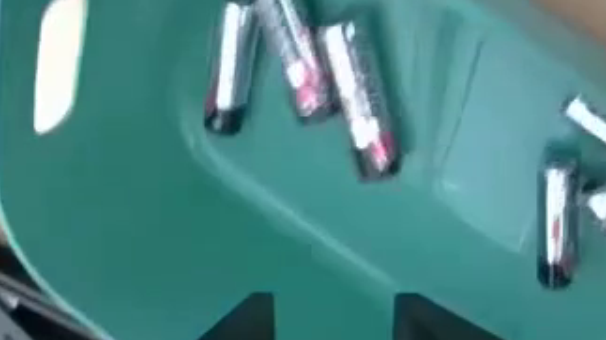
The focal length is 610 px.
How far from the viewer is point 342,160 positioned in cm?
20.9

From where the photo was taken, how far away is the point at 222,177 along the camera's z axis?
23.1cm

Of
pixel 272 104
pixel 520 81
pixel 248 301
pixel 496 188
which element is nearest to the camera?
pixel 248 301

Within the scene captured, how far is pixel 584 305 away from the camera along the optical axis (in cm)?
19.5

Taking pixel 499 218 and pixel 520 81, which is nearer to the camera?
pixel 520 81

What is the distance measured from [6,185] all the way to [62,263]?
3.3 centimetres

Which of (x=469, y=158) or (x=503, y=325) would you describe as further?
(x=503, y=325)

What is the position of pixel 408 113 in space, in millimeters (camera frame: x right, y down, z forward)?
(32, -17, 189)

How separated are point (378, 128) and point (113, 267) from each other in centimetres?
9.8

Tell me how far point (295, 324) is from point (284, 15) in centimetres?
10.6

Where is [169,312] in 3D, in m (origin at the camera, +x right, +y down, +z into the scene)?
(-0.045, 0.048, 0.202)

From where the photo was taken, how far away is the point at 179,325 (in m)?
0.200

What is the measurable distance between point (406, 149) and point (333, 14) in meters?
0.048

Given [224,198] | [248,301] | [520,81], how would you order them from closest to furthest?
[248,301], [520,81], [224,198]

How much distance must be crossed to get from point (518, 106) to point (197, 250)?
0.384 ft

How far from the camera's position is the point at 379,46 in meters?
0.182

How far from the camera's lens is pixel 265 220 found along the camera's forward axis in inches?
9.15

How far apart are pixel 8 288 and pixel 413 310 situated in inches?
12.94

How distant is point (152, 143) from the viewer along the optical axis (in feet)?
0.695

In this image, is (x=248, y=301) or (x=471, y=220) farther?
(x=471, y=220)

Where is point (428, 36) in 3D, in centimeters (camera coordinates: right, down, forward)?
(3.5, -3.7, 17.4)

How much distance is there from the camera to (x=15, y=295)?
14.01 inches

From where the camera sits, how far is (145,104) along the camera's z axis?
0.202 meters
